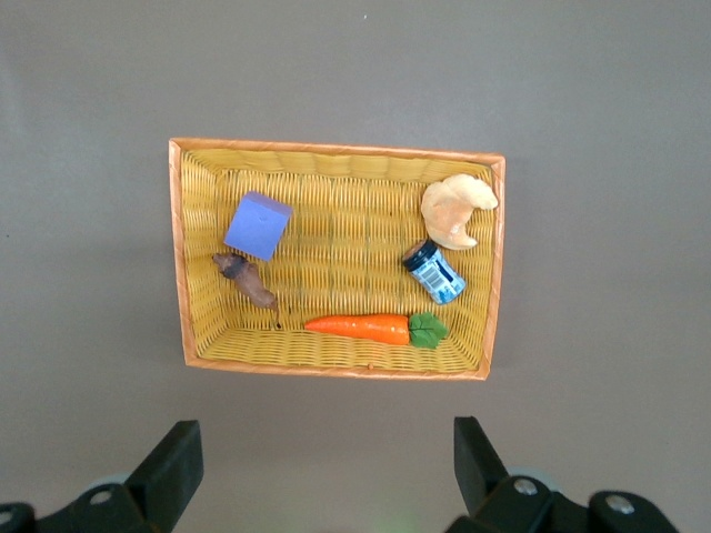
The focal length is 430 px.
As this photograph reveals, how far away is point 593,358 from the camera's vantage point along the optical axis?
613 millimetres

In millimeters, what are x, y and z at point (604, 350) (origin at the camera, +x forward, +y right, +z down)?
(610, 353, 118)

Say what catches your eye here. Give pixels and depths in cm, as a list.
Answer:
- yellow basket (333,151): 49.5 cm

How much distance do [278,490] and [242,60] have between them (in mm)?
610

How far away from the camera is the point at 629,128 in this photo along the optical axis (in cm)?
55.2

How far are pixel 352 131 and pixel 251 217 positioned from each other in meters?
0.172

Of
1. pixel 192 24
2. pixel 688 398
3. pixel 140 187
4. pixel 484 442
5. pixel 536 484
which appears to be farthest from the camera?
pixel 688 398

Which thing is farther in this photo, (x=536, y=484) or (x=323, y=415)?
(x=323, y=415)

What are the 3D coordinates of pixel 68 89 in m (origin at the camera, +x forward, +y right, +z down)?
(0.544, -0.370, -0.229)

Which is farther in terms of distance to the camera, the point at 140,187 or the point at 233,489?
the point at 233,489

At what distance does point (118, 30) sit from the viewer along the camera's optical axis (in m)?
0.531

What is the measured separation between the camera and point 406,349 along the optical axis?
0.579 metres

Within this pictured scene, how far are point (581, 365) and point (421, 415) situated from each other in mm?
241

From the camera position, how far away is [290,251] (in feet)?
1.897

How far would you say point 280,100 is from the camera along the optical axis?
54.7 cm

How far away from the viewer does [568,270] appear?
1.930 ft

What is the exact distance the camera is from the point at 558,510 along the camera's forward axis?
0.099 metres

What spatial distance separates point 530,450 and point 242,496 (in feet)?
1.447
